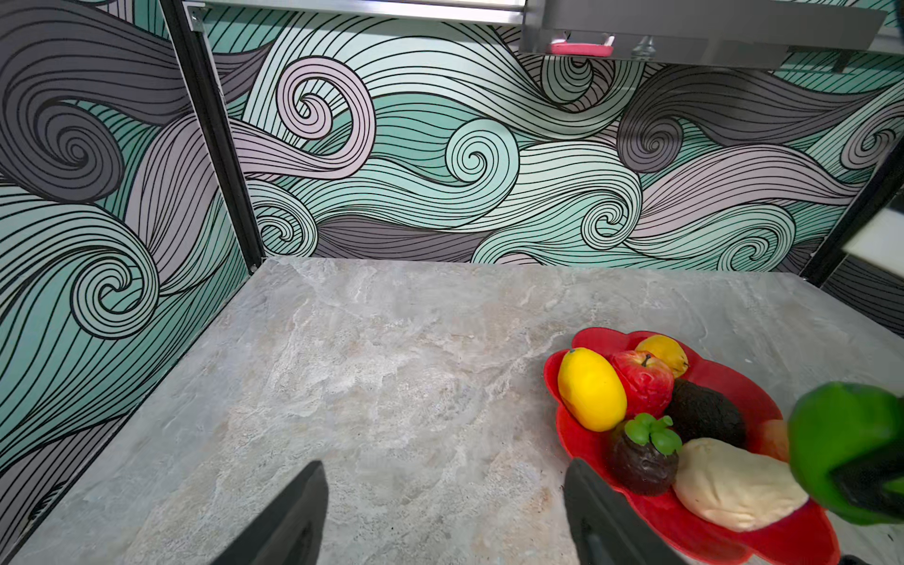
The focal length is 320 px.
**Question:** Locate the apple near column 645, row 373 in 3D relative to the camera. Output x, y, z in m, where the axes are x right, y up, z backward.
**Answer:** (0.214, -0.083, -0.339)

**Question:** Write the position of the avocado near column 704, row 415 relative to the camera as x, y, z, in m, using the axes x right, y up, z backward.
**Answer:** (0.267, -0.119, -0.325)

